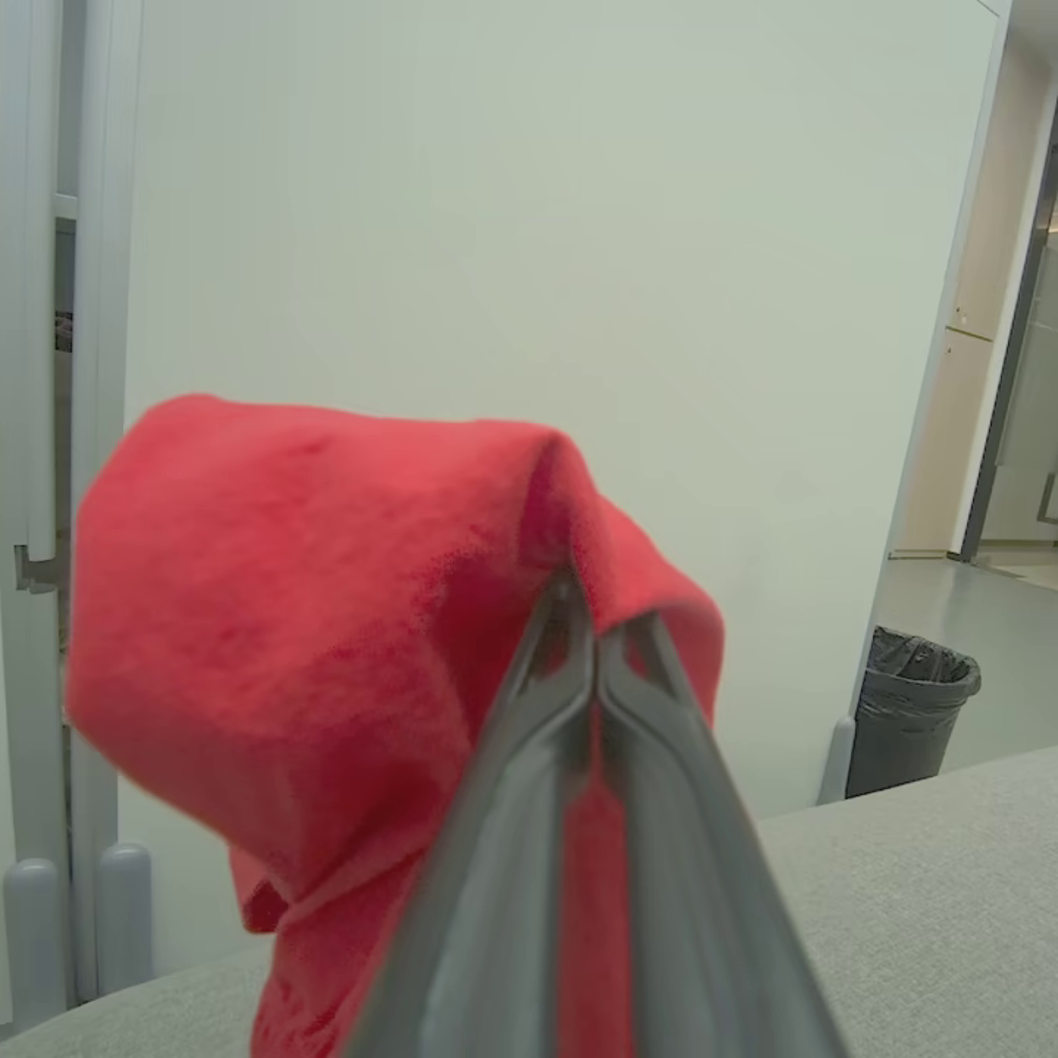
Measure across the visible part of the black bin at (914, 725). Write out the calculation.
Real size ≈ 16.1 cm
Opposite edges: (855, 711), (951, 734)
Size in the image = sqrt((951 - 855)^2 + (734 - 711)^2) = 99 px
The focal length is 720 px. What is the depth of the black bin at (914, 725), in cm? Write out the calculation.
Depth = focal length * real size / size in the image = 720 * 16.1 / 99 = 117.1 cm
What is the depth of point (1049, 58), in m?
3.707
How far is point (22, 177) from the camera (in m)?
0.496
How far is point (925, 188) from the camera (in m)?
0.943
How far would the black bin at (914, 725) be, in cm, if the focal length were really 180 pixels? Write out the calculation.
Depth = focal length * real size / size in the image = 180 * 16.1 / 99 = 29.3 cm
